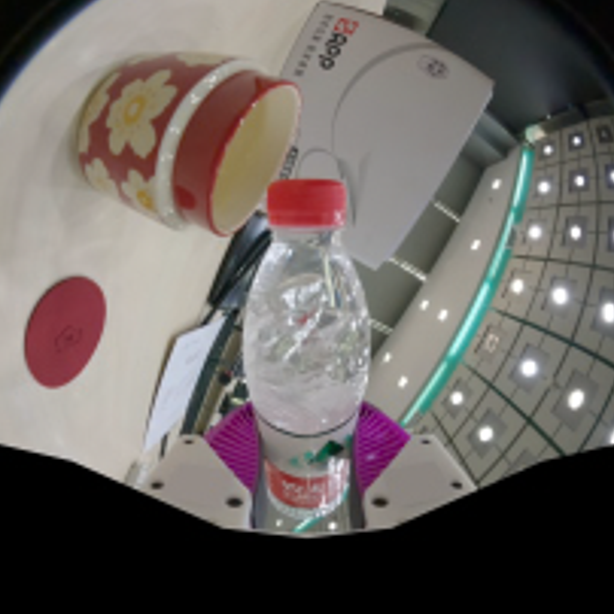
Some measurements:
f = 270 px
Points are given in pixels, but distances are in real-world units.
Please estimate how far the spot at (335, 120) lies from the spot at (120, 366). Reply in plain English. distance from the spot at (335, 120) to the spot at (120, 366) is roughly 354 millimetres
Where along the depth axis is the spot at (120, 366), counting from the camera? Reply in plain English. Looking through the camera, the spot at (120, 366) is about 226 millimetres away.
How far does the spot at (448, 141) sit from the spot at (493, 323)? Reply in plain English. Straight-line distance, the spot at (493, 323) to the spot at (448, 141): 3061 millimetres.
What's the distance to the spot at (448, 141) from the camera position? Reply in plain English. The image puts the spot at (448, 141) at a depth of 211 millimetres.
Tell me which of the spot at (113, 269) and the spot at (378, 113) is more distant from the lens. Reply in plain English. When the spot at (113, 269) and the spot at (378, 113) are compared by camera distance, the farther is the spot at (378, 113).
